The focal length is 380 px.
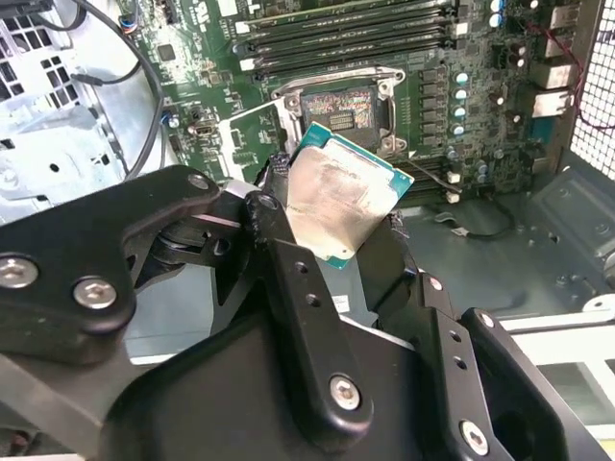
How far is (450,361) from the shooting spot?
0.08 metres

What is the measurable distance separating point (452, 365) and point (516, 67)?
0.28 metres

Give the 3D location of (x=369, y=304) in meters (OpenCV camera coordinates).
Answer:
(0.022, 0.027, 0.133)

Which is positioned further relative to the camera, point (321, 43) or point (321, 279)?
point (321, 43)

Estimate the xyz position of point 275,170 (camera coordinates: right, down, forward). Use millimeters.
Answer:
(-11, -21, 135)

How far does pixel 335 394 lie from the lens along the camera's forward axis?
6.1 centimetres

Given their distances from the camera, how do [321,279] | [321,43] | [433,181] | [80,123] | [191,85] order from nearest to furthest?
[321,279]
[80,123]
[321,43]
[191,85]
[433,181]

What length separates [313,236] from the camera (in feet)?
0.51

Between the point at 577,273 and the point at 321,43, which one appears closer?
the point at 577,273

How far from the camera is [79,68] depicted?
29.6 cm

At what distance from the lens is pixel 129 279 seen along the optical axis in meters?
0.07

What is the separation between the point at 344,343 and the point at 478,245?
0.863 feet

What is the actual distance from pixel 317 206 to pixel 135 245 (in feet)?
0.26

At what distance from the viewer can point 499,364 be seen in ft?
0.32

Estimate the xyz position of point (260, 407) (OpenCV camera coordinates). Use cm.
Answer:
(-0.7, 2.9, 6.0)

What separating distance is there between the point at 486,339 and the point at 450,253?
0.683ft

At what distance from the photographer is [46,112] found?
26.5 centimetres

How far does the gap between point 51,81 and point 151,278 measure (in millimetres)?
263

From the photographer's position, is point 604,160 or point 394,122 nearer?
point 604,160

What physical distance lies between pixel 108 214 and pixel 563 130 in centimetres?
31.7

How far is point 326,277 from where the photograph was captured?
0.30m

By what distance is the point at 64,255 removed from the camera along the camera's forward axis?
0.06 meters

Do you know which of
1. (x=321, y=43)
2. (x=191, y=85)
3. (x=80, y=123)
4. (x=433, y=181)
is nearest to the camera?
(x=80, y=123)
